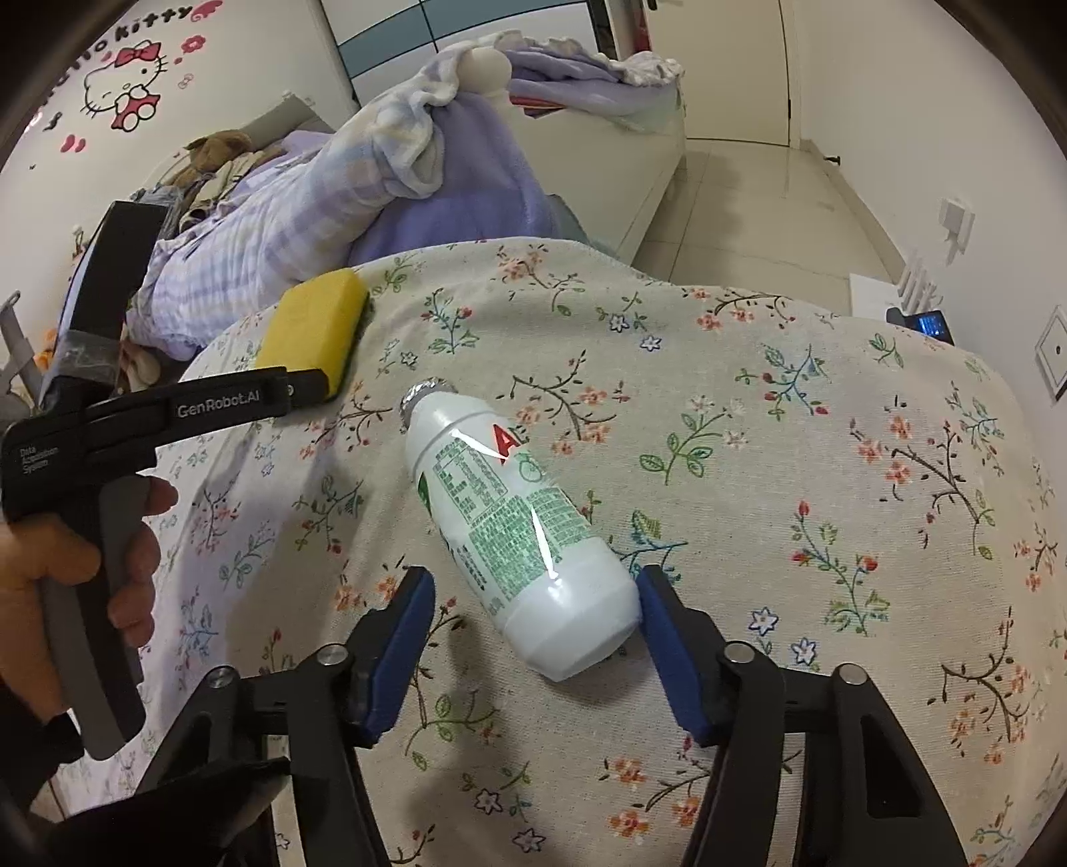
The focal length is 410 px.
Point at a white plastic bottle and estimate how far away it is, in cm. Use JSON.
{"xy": [553, 588], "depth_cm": 9.9}
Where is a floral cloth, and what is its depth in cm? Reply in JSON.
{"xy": [839, 485], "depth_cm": 12.3}
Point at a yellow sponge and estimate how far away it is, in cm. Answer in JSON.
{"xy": [313, 326], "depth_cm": 19.8}
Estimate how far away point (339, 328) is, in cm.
20.6
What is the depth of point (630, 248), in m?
0.707
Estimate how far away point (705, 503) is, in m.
0.136
